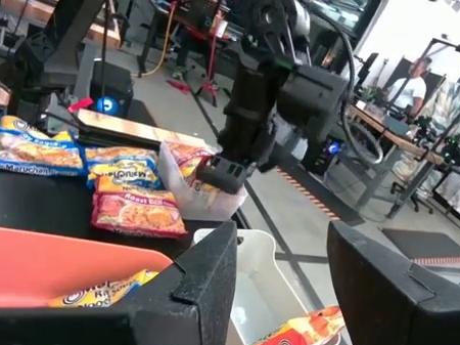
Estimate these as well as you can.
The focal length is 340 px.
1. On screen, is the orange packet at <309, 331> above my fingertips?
no
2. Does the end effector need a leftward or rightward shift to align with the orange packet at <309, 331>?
right
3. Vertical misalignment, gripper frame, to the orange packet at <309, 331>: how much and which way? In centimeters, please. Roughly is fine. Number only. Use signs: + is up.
-18
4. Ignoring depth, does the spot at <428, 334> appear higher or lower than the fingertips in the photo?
lower
